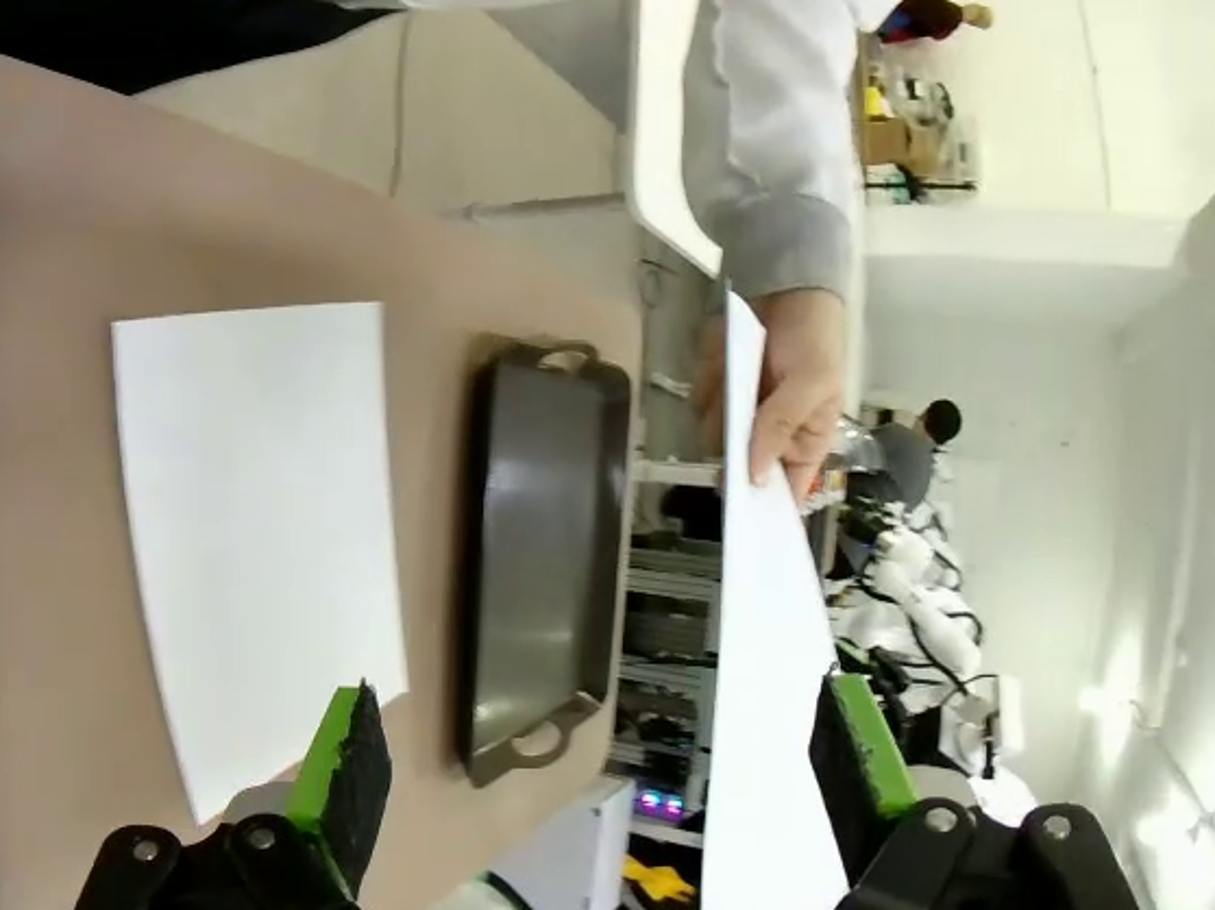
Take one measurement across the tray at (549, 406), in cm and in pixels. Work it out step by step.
Physical size ≈ 41.5 cm
Edge pixels: (530, 768), (554, 346)
Size in pixels = √((554 - 530)² + (768 - 346)²) = 423 px
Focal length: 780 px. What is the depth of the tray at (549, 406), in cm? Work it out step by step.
Distance from the camera = focal length · physical size / size in pixels = 780 · 41.5 / 423 = 76.5 cm
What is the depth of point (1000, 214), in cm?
421.2
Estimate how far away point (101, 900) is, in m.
0.071
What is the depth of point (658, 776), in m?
2.412
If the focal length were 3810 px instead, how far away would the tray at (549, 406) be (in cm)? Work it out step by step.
Distance from the camera = focal length · physical size / size in pixels = 3810 · 41.5 / 423 = 373.8 cm
